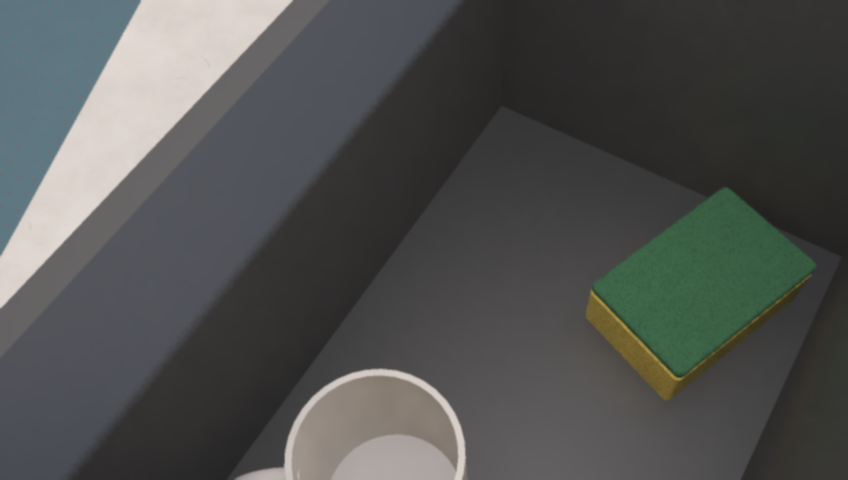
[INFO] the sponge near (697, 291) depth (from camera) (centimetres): 45.3
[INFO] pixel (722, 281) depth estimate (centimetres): 45.5
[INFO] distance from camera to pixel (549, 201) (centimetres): 53.6
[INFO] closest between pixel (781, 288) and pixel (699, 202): pixel (781, 288)
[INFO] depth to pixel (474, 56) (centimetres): 49.4
